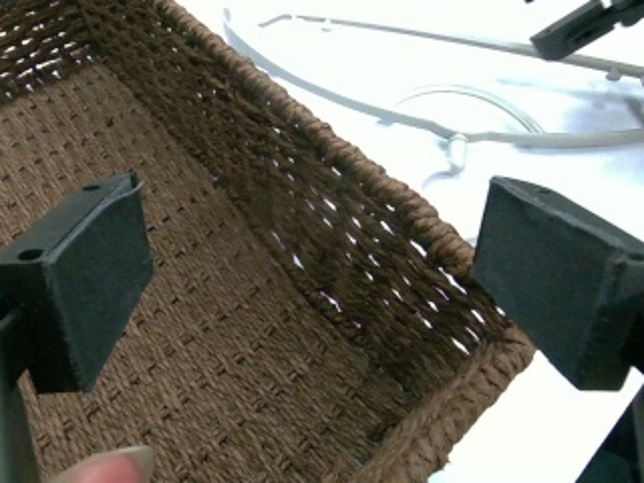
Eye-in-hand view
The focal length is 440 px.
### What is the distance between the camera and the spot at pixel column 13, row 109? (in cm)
approximately 31.4 centimetres

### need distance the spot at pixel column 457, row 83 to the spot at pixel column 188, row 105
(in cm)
approximately 22.7 centimetres

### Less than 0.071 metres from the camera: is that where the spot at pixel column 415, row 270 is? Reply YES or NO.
NO

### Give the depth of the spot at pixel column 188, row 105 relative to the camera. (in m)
approximately 0.260 metres

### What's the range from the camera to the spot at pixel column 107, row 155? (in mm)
approximately 298 millimetres

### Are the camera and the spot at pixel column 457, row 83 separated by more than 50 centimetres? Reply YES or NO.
NO

